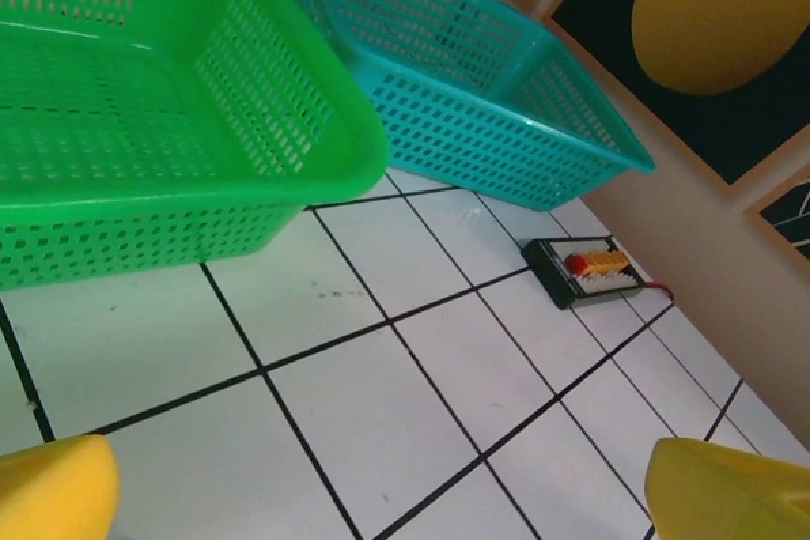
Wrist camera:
If only the right half of the picture were blacked out, would the green basket at <147, 108> be mostly blacked out too?
No.

To slip past the green basket at <147, 108> without contact, should the gripper travel along the right or left part of the frame?
Right.

